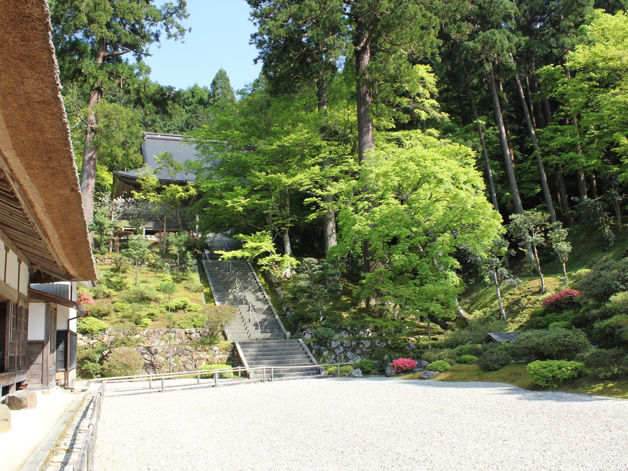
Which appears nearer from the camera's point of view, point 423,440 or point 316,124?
point 423,440

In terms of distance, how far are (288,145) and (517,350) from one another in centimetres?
1348

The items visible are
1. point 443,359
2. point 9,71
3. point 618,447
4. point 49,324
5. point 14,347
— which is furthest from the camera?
point 443,359

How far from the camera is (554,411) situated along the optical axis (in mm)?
7154

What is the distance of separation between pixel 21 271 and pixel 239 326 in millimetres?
11389

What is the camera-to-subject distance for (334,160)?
22.7 meters

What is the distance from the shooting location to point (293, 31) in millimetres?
18454

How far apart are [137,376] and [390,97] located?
14415 mm

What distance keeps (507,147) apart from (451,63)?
531 cm

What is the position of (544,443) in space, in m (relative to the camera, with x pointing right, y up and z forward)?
(2.90, -2.62, 5.52)

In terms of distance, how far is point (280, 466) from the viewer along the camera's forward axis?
16.8ft

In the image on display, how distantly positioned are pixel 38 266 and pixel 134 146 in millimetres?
12718

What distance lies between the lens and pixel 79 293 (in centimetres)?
1616

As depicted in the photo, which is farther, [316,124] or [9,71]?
[316,124]

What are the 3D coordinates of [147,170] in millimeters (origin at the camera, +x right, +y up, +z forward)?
(-9557, 3740, 25288)

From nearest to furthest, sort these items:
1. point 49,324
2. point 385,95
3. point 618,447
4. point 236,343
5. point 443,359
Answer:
point 618,447, point 49,324, point 443,359, point 236,343, point 385,95

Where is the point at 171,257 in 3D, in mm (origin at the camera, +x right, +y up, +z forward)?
(-7434, -1142, 22974)

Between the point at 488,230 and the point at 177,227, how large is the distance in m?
19.4

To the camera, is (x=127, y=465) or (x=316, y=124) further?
(x=316, y=124)

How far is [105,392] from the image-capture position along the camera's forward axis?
459 inches

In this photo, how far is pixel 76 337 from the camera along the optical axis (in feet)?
43.2

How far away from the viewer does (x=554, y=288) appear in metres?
17.1

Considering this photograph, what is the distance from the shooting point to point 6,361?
22.1 ft
